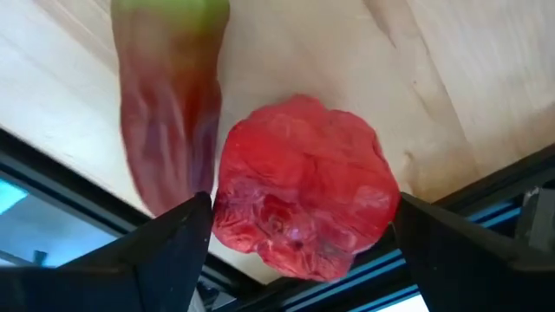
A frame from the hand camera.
How far is the red pepper at column 168, row 30 from my fingertips? Give it in millimeters. A rough figure will do. Spell it out. -> Eighty-two millimetres
